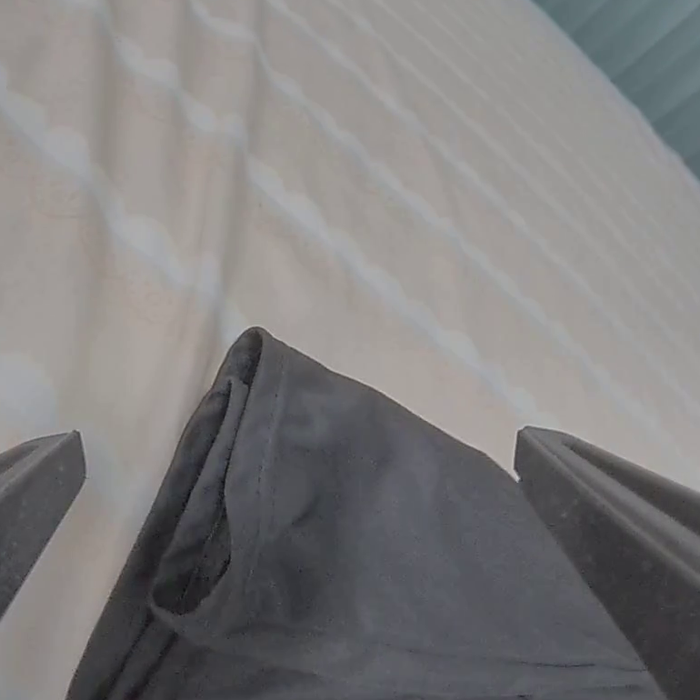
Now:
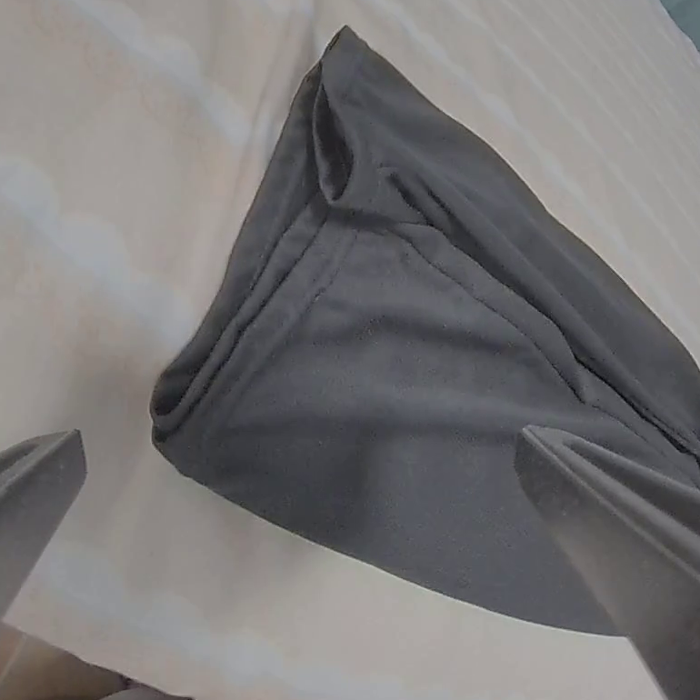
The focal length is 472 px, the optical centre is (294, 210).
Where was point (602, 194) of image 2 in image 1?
[583, 413]
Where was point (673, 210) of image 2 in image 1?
[665, 392]
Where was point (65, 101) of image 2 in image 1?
out of view
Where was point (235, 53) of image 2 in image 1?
[113, 356]
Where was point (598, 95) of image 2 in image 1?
[586, 275]
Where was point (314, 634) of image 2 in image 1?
out of view
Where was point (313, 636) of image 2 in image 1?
out of view
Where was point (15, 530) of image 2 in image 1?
on the gripper
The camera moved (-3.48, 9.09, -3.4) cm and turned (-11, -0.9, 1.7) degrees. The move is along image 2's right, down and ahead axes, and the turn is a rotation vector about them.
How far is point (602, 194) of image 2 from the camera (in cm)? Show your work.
In image 1: (583, 413)
Lens distortion: too large to triangulate
Estimated depth ≈ 32.9 cm
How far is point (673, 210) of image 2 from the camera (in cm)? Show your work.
In image 1: (665, 392)
Lens distortion: too large to triangulate
Estimated depth ≈ 41.0 cm
